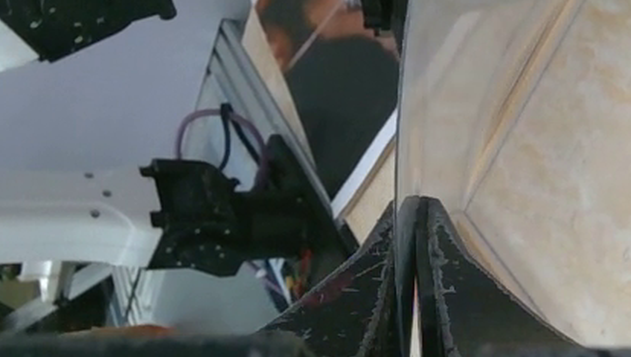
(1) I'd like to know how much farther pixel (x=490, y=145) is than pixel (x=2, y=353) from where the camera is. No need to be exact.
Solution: 38cm
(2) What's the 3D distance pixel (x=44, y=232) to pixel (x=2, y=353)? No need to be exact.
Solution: 48cm
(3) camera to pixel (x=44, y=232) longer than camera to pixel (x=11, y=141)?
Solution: no
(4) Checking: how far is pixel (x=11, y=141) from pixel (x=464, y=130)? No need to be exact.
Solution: 59cm
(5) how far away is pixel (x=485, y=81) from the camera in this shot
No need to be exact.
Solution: 42cm
